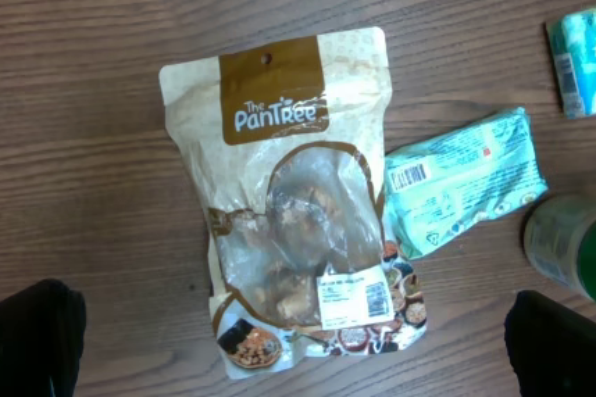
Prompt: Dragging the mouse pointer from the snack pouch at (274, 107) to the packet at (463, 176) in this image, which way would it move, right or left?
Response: right

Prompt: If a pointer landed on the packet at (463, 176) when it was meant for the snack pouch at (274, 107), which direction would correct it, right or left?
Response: left

